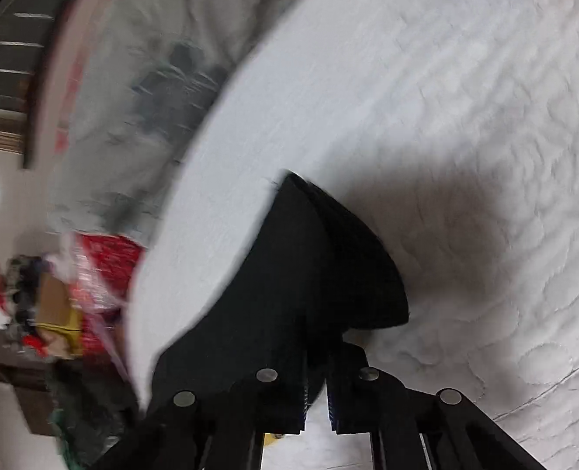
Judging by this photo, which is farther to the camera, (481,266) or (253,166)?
(253,166)

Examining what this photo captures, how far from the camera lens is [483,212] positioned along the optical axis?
9.2cm

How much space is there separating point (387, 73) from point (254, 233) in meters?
0.150

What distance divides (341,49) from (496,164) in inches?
6.03

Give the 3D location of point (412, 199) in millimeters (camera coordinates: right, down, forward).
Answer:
(58, -18, 119)

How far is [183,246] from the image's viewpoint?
333 mm

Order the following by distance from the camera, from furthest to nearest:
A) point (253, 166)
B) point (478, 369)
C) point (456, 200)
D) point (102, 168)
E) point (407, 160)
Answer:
point (102, 168), point (253, 166), point (407, 160), point (456, 200), point (478, 369)

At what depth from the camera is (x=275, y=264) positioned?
0.177 metres

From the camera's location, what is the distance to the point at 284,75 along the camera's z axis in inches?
9.03

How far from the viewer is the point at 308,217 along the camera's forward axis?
0.522 ft

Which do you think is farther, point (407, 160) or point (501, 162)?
point (407, 160)

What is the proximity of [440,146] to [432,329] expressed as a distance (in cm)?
8.7

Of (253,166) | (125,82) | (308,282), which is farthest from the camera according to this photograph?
(125,82)

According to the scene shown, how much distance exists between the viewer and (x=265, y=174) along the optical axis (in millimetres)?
214

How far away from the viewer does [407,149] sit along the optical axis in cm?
12.4

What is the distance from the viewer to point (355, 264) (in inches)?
5.13

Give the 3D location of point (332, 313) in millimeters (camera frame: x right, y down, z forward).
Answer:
(21, 39, 130)

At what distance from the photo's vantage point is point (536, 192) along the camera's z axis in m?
0.074

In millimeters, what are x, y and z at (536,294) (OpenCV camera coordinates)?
(95, 22, 69)

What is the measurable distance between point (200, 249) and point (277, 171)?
0.135 m

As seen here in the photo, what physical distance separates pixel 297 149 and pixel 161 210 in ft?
1.257

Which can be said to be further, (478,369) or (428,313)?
(428,313)

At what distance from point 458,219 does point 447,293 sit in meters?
0.033
